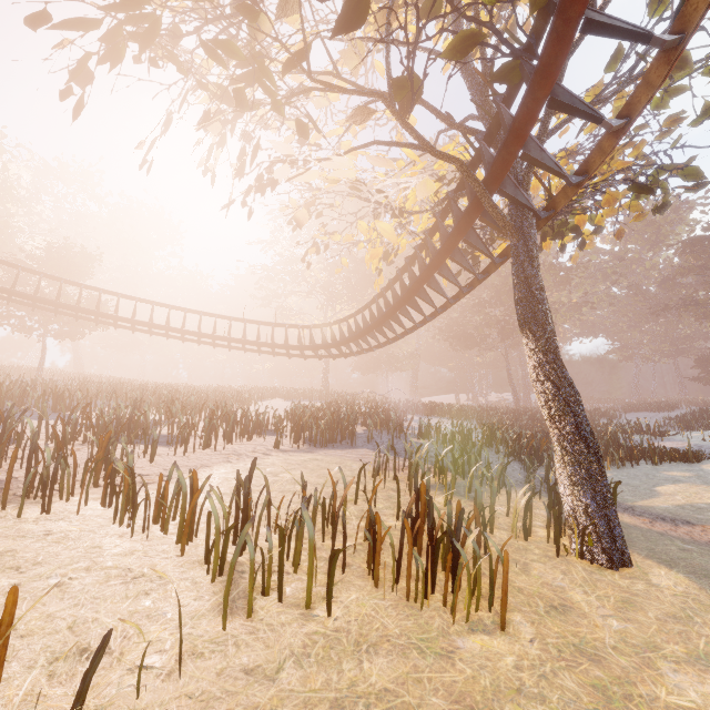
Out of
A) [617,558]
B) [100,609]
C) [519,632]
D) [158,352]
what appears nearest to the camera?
[100,609]

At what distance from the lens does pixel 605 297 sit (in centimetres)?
5369

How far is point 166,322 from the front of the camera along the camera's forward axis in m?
21.3

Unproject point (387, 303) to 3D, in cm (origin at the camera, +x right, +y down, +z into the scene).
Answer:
(138, -218, 1500)

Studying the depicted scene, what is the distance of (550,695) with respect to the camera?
10.2ft

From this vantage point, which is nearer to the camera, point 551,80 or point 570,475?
point 551,80

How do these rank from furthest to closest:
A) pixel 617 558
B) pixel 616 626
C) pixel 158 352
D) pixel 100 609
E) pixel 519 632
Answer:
pixel 158 352 > pixel 617 558 > pixel 616 626 > pixel 519 632 > pixel 100 609

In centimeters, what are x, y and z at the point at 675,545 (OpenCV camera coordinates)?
(605, 359, 671)

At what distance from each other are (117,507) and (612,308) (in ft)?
243

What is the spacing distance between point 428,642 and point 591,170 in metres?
7.31

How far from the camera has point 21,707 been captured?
8.45ft

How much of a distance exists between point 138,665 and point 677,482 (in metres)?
15.3

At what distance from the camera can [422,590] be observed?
162 inches

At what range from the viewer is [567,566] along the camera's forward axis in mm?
5516

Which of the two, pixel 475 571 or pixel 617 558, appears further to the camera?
pixel 617 558

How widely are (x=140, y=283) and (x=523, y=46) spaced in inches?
2517

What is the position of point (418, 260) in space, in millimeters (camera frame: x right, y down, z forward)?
(2082, -3096, 11586)

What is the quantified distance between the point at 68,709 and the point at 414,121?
435 inches

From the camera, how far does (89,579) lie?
410cm

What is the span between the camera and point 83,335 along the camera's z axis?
31891 mm

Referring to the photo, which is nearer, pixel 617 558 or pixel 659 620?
pixel 659 620

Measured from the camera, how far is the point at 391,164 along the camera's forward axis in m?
6.78

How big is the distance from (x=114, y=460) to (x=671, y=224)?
76315 mm
